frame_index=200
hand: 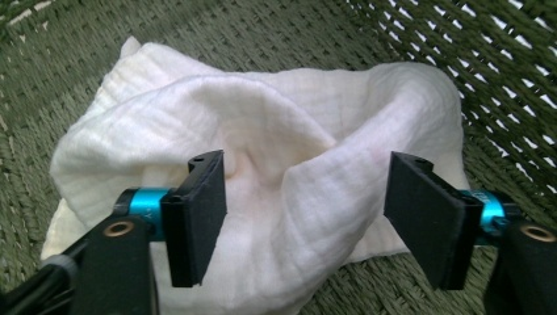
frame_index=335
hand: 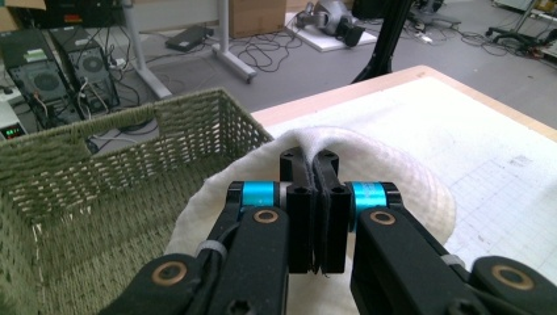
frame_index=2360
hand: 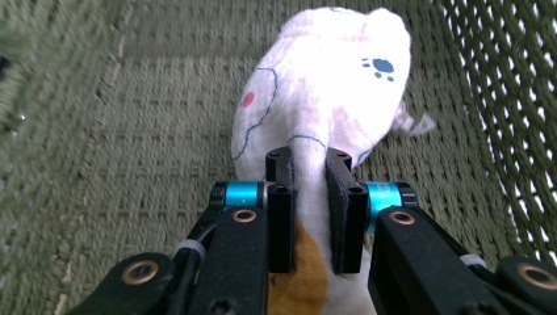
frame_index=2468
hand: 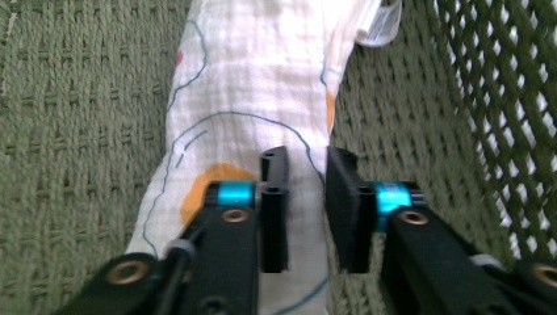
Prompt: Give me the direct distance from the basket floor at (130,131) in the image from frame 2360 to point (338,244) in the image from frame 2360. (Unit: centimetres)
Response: ~14.3 cm

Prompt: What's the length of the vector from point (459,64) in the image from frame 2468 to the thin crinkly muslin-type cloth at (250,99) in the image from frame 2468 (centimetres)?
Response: ~13.5 cm

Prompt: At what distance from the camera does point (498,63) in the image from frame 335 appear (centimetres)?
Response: ~258.7 cm

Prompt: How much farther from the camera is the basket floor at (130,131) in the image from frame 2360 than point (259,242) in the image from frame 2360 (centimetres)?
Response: ~11.0 cm

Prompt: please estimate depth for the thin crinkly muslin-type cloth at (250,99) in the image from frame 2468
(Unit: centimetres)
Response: ~11.0 cm

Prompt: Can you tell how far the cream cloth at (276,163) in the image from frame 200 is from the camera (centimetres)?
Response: ~14.4 cm

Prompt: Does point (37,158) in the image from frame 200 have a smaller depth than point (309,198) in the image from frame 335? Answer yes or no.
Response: no

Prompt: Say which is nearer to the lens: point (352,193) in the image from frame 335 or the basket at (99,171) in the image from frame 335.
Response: point (352,193) in the image from frame 335

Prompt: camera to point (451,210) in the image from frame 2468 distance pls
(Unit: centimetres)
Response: ~14.9 cm

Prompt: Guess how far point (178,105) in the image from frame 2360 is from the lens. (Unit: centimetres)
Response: ~18.0 cm

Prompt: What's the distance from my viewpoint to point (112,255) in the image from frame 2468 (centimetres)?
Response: ~12.6 cm

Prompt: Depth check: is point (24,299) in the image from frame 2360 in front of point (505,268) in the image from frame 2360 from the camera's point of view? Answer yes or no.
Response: no

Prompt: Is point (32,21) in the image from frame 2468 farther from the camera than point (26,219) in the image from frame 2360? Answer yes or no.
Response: yes

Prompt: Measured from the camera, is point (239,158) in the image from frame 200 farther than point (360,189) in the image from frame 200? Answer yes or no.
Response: yes

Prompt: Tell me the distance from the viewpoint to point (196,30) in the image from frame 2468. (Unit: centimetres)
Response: ~12.7 cm

